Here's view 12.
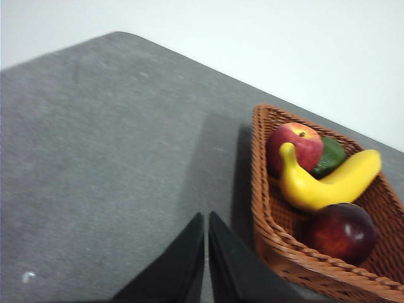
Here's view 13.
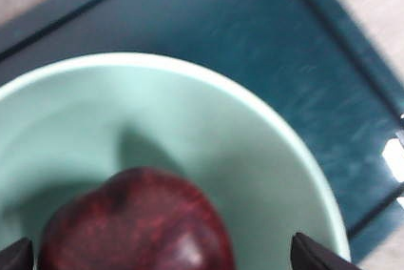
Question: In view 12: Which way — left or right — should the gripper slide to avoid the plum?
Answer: left

